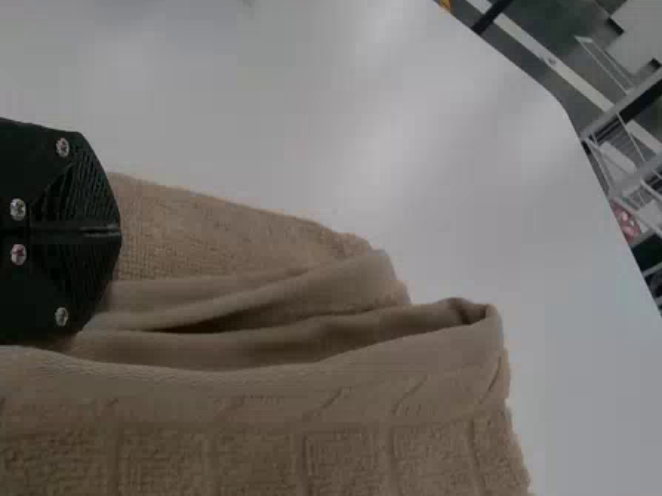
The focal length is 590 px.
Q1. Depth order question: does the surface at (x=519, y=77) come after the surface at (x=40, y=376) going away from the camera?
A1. yes

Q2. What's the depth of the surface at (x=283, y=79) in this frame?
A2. Somewhere near 399 millimetres.

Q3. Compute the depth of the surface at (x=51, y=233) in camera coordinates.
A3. The camera is 141 millimetres from the surface at (x=51, y=233).

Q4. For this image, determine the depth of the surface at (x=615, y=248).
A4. It's roughly 587 millimetres from the lens.

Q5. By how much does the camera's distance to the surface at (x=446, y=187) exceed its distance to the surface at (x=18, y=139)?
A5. Just about 318 millimetres.

